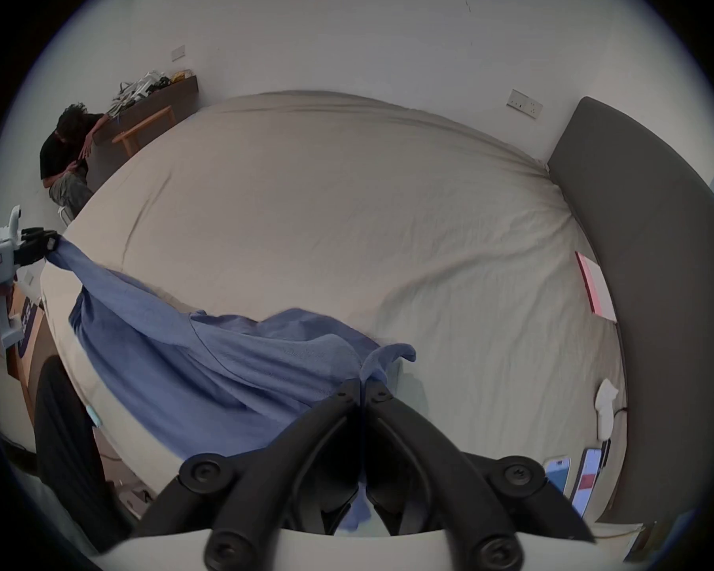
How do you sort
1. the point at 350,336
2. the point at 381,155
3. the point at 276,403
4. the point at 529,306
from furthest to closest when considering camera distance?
the point at 381,155
the point at 529,306
the point at 350,336
the point at 276,403

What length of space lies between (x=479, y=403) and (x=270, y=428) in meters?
0.270

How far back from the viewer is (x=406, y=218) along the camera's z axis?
420 mm

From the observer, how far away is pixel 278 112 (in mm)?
731

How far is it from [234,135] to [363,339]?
81.6 cm

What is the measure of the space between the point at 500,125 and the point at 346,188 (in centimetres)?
100.4

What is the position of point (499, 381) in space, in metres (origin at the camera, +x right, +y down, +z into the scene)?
(0.210, 0.143, 0.269)

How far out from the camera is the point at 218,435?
0.627ft

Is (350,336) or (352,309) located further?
(352,309)

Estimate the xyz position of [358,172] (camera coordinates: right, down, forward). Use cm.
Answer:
(0.1, -26.9, 49.1)

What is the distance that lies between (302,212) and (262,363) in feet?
0.948

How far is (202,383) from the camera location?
22.0 cm

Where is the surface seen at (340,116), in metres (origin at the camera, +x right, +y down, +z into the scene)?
(-0.071, -0.658, 0.713)

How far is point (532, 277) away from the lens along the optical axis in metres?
0.376

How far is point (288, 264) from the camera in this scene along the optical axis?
1.120ft

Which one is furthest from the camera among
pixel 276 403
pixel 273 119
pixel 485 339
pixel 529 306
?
pixel 273 119

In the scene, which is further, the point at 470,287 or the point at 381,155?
the point at 381,155

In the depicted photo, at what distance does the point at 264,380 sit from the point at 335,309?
137mm

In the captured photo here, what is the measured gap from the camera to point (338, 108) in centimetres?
76.6

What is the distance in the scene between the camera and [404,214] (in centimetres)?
42.3

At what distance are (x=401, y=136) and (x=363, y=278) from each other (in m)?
0.602

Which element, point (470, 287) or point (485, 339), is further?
point (470, 287)

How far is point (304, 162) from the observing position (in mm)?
503
